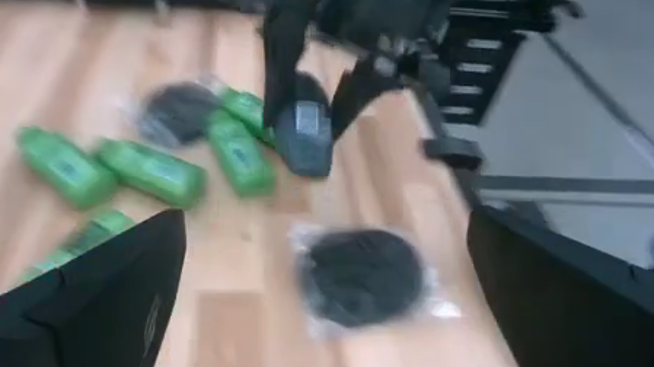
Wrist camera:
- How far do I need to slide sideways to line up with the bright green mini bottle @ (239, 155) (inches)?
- left by 2.2 in
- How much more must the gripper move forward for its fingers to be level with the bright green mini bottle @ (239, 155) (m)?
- roughly 0.288 m
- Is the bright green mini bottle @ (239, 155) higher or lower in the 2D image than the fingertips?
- higher
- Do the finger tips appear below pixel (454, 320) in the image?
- no
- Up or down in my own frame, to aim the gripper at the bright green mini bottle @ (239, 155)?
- down
